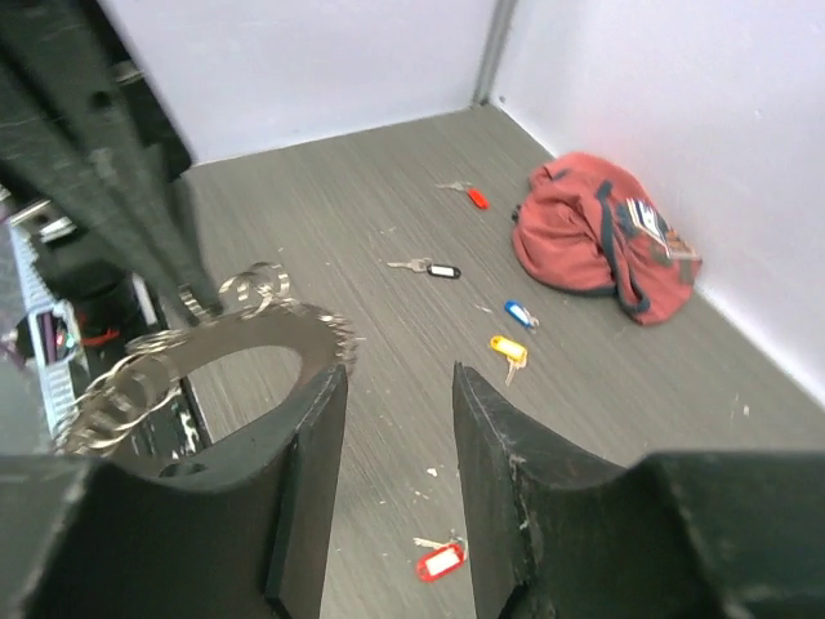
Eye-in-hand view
How much lateral travel brings the tool tip in line with the red tag located at (445, 560)? Tell me briefly.
Roughly 40 mm right.
What is the remaining forward travel for the fingers to reach the red tag located at (445, 560)? Tell me briefly.
48 mm along the approach axis.
